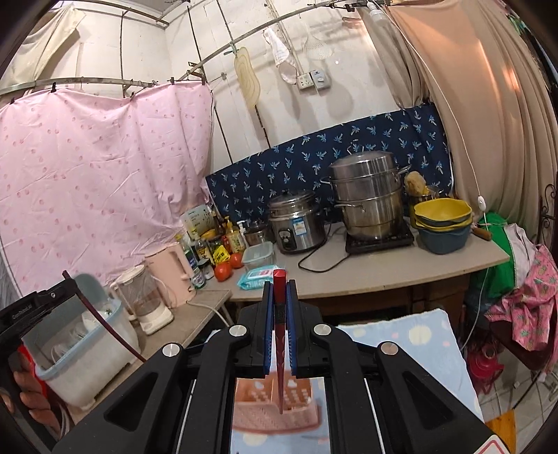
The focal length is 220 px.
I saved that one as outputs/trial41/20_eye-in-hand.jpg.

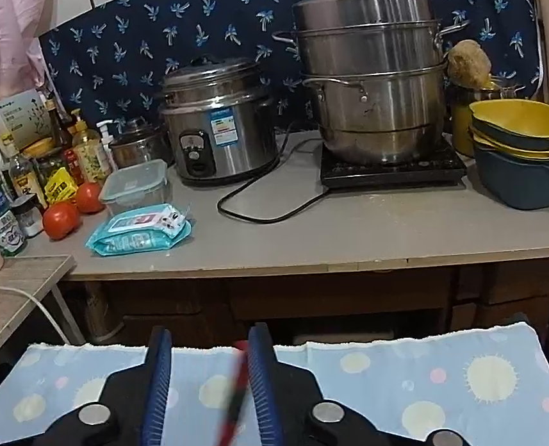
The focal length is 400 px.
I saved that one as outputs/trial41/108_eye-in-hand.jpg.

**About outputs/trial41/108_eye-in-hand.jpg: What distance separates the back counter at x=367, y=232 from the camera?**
approx. 62 cm

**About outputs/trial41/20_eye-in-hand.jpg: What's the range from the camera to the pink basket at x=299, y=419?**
approx. 26 cm

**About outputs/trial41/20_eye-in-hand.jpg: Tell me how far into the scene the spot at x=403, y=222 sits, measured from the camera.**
approx. 81 cm

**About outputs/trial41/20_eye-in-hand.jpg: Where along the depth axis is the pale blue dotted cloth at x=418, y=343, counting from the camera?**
approx. 38 cm

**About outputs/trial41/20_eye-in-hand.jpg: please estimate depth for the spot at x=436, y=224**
approx. 56 cm

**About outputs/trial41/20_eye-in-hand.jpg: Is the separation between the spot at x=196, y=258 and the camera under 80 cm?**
nope

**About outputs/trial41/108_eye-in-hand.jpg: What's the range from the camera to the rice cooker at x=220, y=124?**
approx. 80 cm

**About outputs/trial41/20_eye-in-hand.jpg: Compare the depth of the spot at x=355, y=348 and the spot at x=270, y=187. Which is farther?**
the spot at x=270, y=187

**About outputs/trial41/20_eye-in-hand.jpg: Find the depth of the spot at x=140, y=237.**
approx. 86 cm

